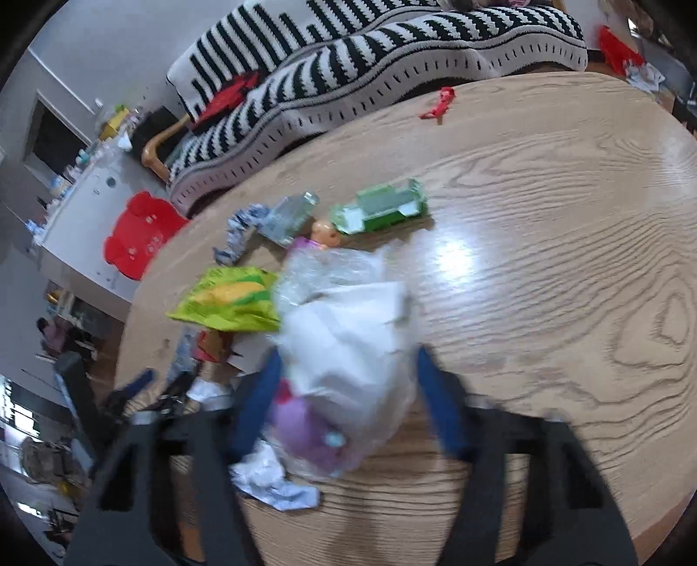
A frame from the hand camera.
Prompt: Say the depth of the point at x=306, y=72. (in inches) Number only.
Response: 23.7

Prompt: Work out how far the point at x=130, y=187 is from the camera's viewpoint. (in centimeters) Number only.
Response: 104.5

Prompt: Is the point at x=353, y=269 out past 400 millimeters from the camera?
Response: No.

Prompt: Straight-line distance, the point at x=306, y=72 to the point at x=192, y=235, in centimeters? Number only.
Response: 58.5

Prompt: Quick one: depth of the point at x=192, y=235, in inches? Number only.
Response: 17.6

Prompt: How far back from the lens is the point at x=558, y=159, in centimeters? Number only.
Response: 17.2

